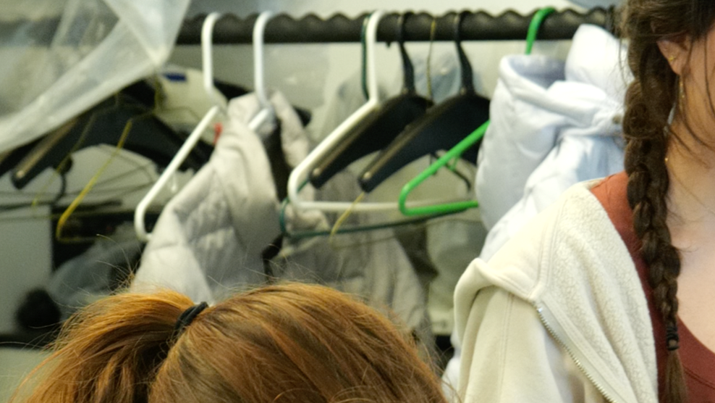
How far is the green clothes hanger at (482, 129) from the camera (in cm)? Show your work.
Edges: (555, 9), (400, 212)
Actual span ≈ 36.5 cm
Span in the image = √((555 − 400)² + (212 − 9)²) = 255 px
Focal length ≈ 1390 px
Distance from the camera = focal length × actual span / span in the image = 1390 × 36.5 / 255 = 199.0 cm
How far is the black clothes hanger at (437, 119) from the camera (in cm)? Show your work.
Edges: (465, 15), (359, 184)
Actual span ≈ 28.8 cm
Span in the image = √((465 − 359)² + (184 − 15)²) = 199 px
Distance from the camera = focal length × actual span / span in the image = 1390 × 28.8 / 199 = 201.2 cm
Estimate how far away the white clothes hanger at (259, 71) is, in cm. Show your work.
Edges: (260, 12), (260, 128)
Actual span ≈ 17.5 cm
Span in the image = 128 − 12 = 116 px
Distance from the camera = focal length × actual span / span in the image = 1390 × 17.5 / 116 = 209.7 cm
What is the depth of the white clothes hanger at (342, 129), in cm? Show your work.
Edges: (376, 9), (389, 210)
Actual span ≈ 29.1 cm
Span in the image = √((389 − 376)² + (210 − 9)²) = 201 px
Distance from the camera = focal length × actual span / span in the image = 1390 × 29.1 / 201 = 201.2 cm
